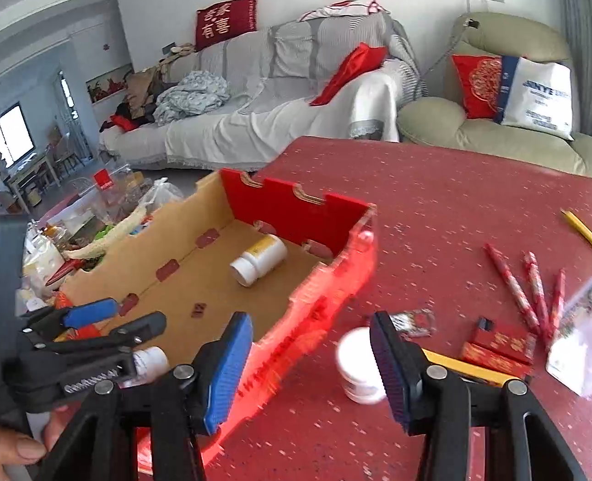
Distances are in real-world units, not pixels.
The Euclidean distance from point x=281, y=118 to point x=477, y=69 measures 39 inches.
From point x=129, y=400 to point x=232, y=24 it is 95 inches.
Of point x=232, y=24 and point x=129, y=400, the lower depth value goes to point x=129, y=400.
The camera is separated from point x=477, y=69 by 37 inches.
